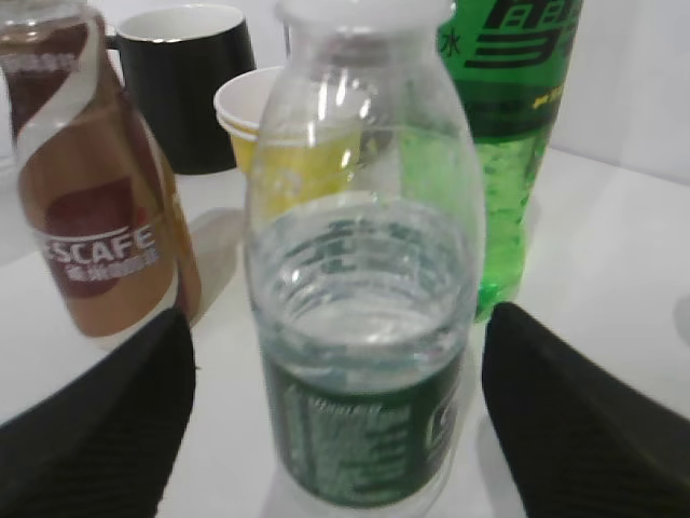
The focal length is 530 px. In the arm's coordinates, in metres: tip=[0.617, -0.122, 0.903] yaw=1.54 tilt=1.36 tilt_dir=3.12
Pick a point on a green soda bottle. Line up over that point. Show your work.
Green soda bottle: pixel (504, 49)
Going straight down, the gripper lands at: (342, 350)
Offset right in the picture ≈ 0.053 m
Offset up in the picture ≈ 0.083 m
Picture right, in the arm's axes = (cos(yaw), sin(yaw)) = (cos(1.54), sin(1.54)) = (0.031, 1.000)
Picture up, in the arm's axes = (-sin(yaw), cos(yaw)) = (-1.000, 0.031)
Move = offset right · picture right + offset up · picture up = 0.053 · (0.031, 1.000) + 0.083 · (-1.000, 0.031) = (-0.081, 0.056) m
New position = tip + move = (0.617, -0.122) + (-0.081, 0.056) = (0.536, -0.066) m
Distance to move = √((-0.081)² + 0.056²) = 0.098 m
Lined up before moving (within 0.02 m)? 0.098 ≥ 0.02, so no
